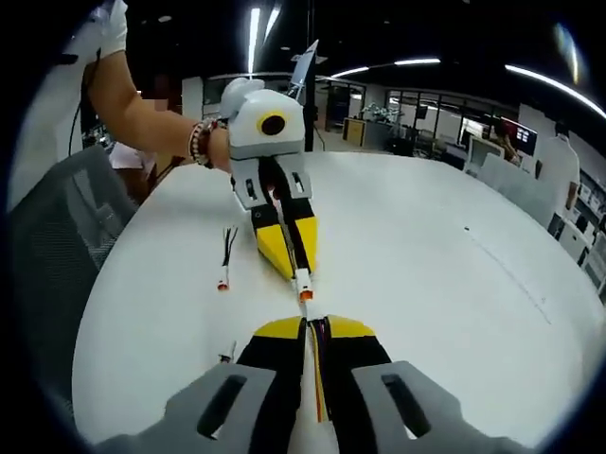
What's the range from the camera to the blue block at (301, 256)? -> I don't see the blue block anywhere in the frame.
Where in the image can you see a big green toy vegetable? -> This image doesn't seem to have a big green toy vegetable in it.
